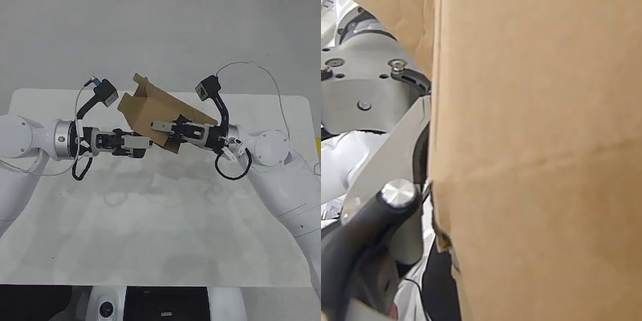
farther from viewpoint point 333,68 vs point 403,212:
Point 333,68
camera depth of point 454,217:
0.064 m
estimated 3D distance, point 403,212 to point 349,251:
0.014 m
